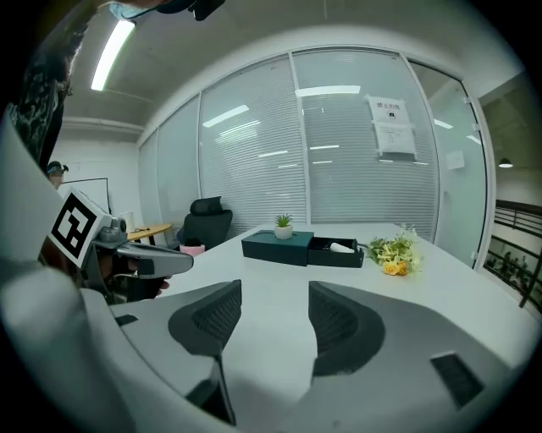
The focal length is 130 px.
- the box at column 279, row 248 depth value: 40.8 centimeters
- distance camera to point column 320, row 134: 83.5 centimeters
